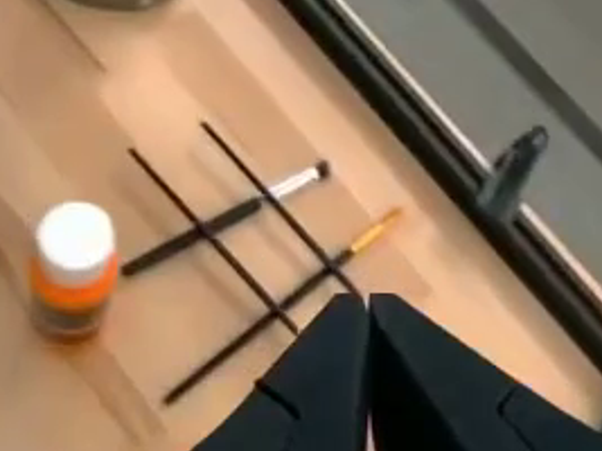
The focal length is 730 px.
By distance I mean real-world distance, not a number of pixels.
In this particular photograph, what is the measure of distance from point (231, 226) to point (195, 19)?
14.1 centimetres

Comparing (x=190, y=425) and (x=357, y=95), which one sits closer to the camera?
(x=190, y=425)

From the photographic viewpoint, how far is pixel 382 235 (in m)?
0.419

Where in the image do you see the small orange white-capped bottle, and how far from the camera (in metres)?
(75, 267), 0.261 metres

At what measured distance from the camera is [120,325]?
0.355 meters

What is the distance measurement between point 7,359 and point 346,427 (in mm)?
302

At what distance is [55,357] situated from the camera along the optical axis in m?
0.340

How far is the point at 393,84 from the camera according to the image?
0.457 m

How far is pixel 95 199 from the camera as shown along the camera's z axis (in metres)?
0.379

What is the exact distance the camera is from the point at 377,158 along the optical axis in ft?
1.446

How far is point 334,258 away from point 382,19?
1.388 metres

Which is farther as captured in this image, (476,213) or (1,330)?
(476,213)

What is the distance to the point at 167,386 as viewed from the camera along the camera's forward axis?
349mm

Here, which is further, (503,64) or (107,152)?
(503,64)

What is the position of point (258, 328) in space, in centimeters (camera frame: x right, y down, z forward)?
(-2.1, 5.1, 37.1)

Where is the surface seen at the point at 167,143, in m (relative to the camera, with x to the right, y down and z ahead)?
(-0.073, -0.046, 0.405)

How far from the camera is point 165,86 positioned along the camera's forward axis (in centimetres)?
42.0

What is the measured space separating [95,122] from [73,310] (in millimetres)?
141

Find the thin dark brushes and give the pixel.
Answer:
(226, 255)
